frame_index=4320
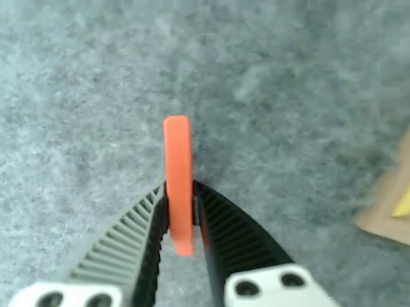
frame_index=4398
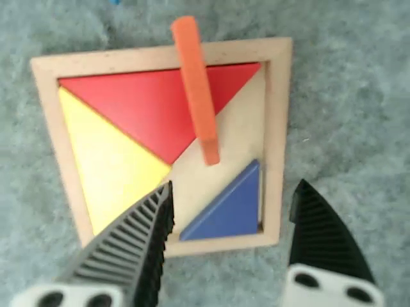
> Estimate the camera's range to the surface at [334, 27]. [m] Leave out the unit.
0.143
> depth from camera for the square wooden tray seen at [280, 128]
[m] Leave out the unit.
0.156
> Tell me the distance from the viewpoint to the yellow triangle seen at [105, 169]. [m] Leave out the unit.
0.156
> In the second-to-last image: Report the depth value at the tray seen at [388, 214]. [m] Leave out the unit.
0.139
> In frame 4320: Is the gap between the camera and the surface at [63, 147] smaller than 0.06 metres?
Nope
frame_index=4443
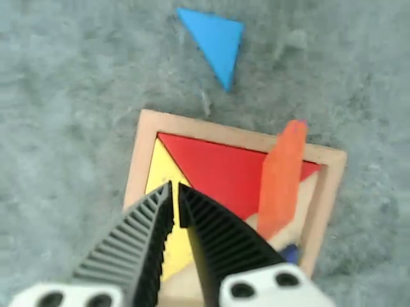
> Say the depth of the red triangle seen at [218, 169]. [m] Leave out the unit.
0.161
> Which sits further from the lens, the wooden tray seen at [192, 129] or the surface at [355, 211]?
surface at [355, 211]
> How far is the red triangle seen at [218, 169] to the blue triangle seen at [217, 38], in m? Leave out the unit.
0.070
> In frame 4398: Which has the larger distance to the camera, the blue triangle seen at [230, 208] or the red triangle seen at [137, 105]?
blue triangle
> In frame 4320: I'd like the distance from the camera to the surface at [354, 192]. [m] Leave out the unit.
0.144
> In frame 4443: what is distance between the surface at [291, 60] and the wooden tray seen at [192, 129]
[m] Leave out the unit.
0.071
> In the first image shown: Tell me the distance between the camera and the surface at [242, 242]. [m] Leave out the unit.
0.092
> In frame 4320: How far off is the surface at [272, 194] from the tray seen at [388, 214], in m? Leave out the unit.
0.055
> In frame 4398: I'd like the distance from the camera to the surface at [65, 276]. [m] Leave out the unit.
0.079
